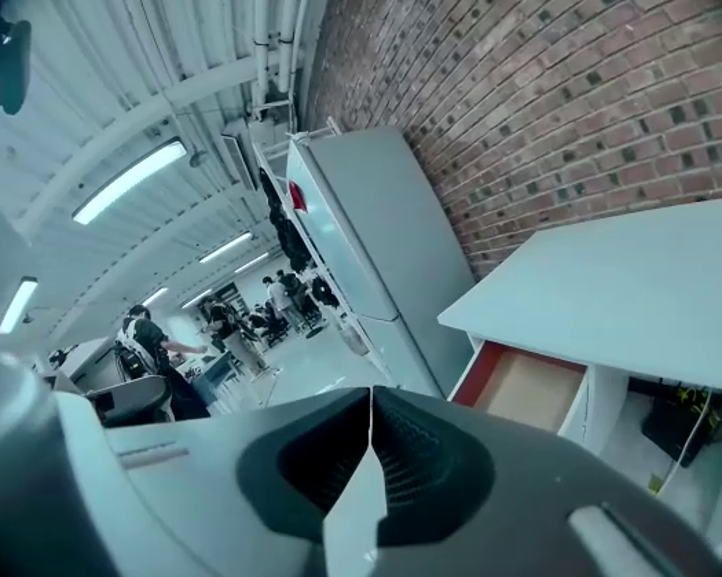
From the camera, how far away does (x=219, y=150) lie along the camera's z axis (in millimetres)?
1930

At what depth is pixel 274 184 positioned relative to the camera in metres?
1.215

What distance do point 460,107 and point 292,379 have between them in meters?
3.086

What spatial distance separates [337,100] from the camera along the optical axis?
1.219m

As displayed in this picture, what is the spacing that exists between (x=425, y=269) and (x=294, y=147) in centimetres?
76.0

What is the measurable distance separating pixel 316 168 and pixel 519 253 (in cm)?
81.5

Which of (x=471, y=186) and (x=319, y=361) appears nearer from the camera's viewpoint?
(x=471, y=186)

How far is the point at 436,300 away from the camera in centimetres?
92.4

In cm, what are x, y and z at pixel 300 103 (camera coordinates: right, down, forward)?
(-64.5, -188.0, 166.1)

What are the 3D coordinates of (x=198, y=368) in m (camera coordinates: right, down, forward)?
(-1.561, 0.770, 1.656)

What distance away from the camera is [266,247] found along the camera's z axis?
465.0 cm

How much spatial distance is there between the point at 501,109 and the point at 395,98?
58.9 centimetres

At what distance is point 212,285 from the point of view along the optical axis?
4.110 meters

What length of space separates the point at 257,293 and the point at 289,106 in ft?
12.588

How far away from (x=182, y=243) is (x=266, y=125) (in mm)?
2970

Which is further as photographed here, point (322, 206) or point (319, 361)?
point (319, 361)

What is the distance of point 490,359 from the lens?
518 millimetres

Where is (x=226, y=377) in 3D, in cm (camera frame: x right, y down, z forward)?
(-149.6, 97.8, 199.6)

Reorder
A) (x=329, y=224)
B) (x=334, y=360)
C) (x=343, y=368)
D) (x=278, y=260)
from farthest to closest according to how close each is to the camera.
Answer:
(x=278, y=260), (x=334, y=360), (x=343, y=368), (x=329, y=224)

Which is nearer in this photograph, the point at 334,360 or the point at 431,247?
the point at 431,247

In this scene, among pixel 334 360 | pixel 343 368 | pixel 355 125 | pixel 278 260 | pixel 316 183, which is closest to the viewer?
pixel 316 183

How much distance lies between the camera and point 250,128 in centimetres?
157.1

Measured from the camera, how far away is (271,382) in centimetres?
284.9
